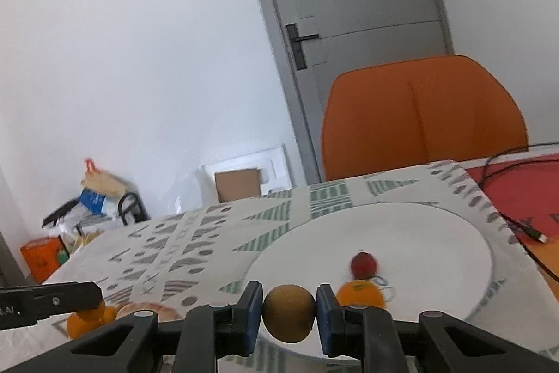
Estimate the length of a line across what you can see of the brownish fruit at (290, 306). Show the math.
Actual span ≈ 2.1 cm
Edges: (279, 340), (297, 285)
Span in pixels = √((297 − 279)² + (340 − 285)²) = 58 px
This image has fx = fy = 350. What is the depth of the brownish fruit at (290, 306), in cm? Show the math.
Depth = focal length × actual span ÷ span in pixels = 350 × 2.1 ÷ 58 = 12.7 cm
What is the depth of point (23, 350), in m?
0.30
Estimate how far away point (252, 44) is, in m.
1.55
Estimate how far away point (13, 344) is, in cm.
31.6
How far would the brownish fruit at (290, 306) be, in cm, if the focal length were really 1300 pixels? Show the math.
Depth = focal length × actual span ÷ span in pixels = 1300 × 2.1 ÷ 58 = 47.1 cm
